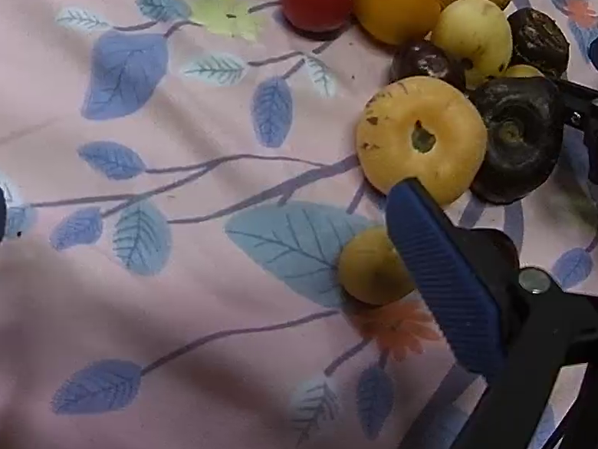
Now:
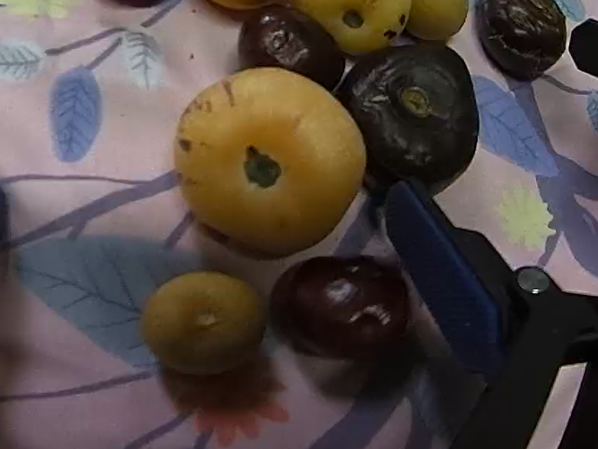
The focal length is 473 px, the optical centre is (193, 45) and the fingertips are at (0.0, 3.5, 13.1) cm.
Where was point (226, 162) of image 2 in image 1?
[400, 132]
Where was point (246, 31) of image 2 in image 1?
[399, 58]
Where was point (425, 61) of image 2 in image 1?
[524, 93]
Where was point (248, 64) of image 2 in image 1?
[404, 80]
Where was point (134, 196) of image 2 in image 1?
[324, 174]
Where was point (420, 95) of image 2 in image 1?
[516, 126]
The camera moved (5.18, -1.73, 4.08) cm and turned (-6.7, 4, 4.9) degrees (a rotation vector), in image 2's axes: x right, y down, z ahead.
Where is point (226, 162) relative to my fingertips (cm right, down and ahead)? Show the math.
Same point in image 1: (400, 132)
Lens distortion: too large to triangulate
Depth ≈ 10.1 cm
Right of the camera = (x − centre x) × depth / focal length = (226 − 193) × 10.1 / 473 = 0.7 cm
Down from the camera = (y − centre y) × depth / focal length = (162 − 45) × 10.1 / 473 = 2.5 cm
From the fingertips = (right, down, depth) − fingertips = (0.7, 2.5, 10.1) − (0.0, 3.5, 13.1) = (0.7, -1.0, -3.0) cm
Between the fingers? maybe
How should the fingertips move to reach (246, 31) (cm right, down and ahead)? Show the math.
Same point in image 1: (399, 58)
Lens distortion: too large to triangulate
Depth ≈ 13.2 cm
Right of the camera = (x − centre x) × depth / focal length = (246 − 193) × 13.2 / 473 = 1.5 cm
Down from the camera = (y − centre y) × depth / focal length = (31 − 45) × 13.2 / 473 = -0.4 cm
From the fingertips = (right, down, depth) − fingertips = (1.5, -0.4, 13.2) − (0.0, 3.5, 13.1) = (1.5, -3.9, 0.1) cm
Between the fingers? no
